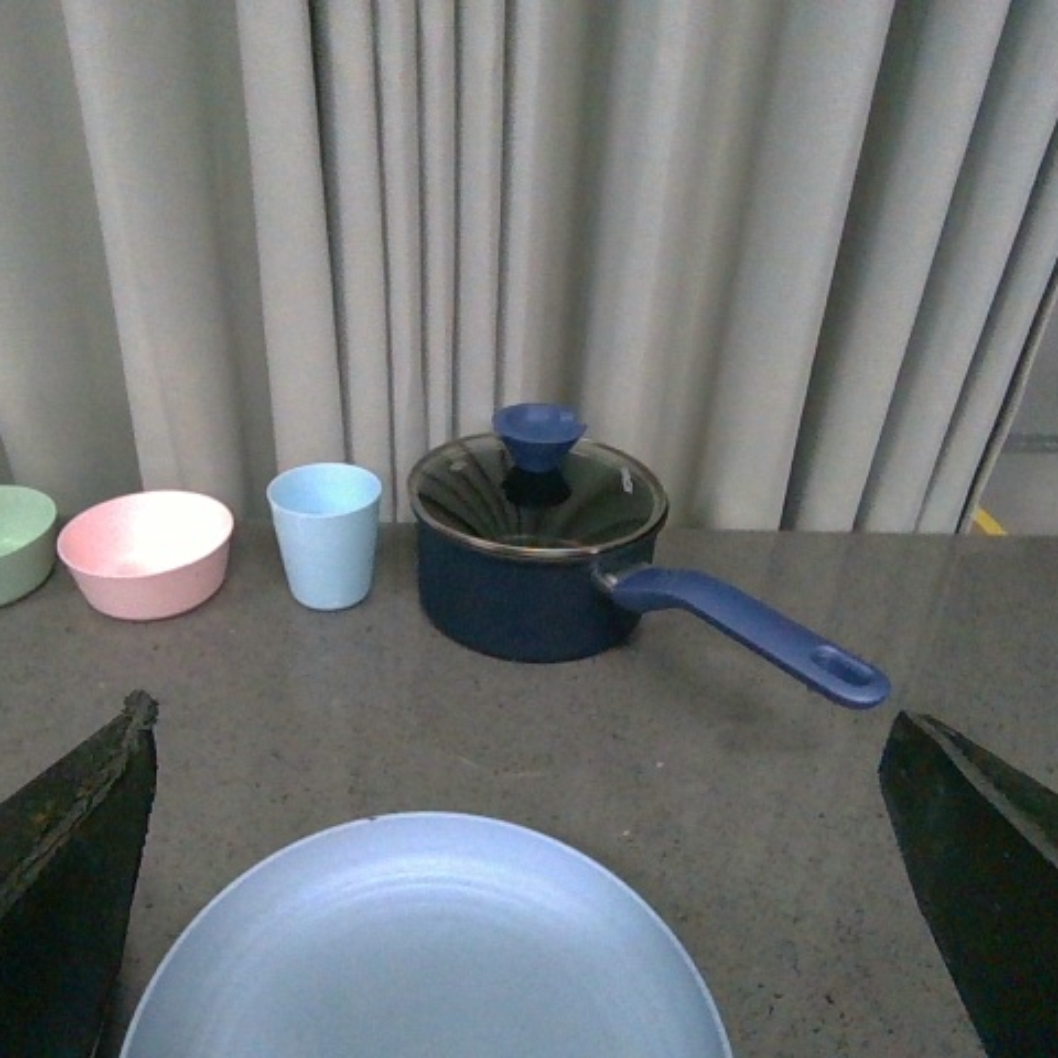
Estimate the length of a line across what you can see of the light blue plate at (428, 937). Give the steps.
Actual span ≈ 20.2 cm
Edges: (181, 934), (675, 934)
Span in pixels = 675 - 181 = 494 px
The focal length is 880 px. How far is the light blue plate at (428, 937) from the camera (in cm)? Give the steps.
Distance = focal length · actual span / span in pixels = 880 · 20.2 / 494 = 36.0 cm
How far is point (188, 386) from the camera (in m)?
0.64
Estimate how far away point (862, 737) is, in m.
0.50
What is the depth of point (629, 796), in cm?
45.8
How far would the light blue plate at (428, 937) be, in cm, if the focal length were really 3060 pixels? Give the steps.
Distance = focal length · actual span / span in pixels = 3060 · 20.2 / 494 = 125.1 cm
